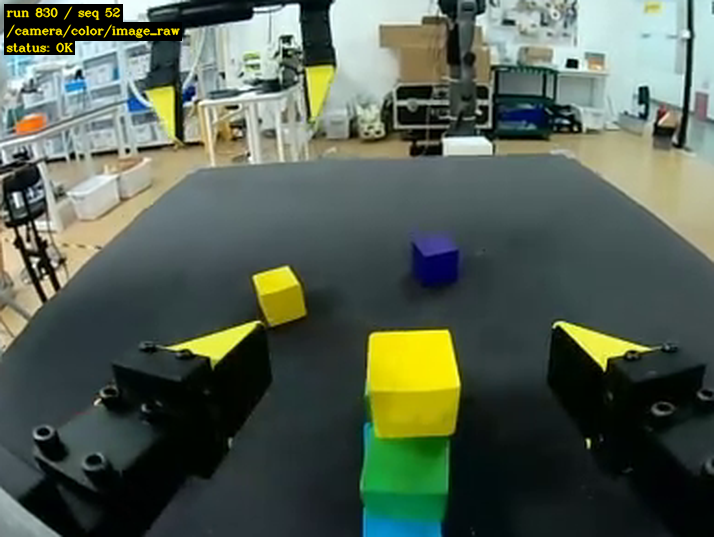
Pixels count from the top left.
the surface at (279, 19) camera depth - 138.2 inches
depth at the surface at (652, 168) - 100.2 inches
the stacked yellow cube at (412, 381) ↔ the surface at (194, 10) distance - 10.2 inches
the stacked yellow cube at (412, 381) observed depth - 4.9 inches
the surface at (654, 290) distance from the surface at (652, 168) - 129.7 inches
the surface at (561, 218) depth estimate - 15.8 inches
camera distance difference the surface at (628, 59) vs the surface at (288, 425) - 126.2 inches
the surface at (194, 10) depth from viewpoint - 8.2 inches
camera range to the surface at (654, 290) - 10.5 inches
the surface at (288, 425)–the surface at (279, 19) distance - 171.0 inches
